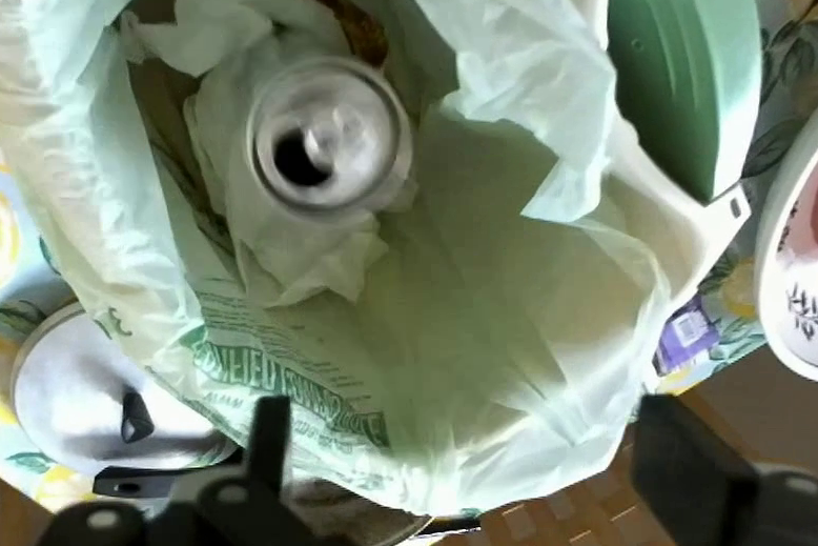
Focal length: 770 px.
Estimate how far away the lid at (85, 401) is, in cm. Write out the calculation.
Physical size ≈ 12.4 cm
Edges: (23, 345), (161, 469)
Apparent size = √((161 - 23)² + (469 - 345)²) = 186 px
Depth = focal length · physical size / apparent size = 770 · 12.4 / 186 = 51.3 cm
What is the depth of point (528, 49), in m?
0.210
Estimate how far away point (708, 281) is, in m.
0.615
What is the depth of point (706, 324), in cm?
60.6
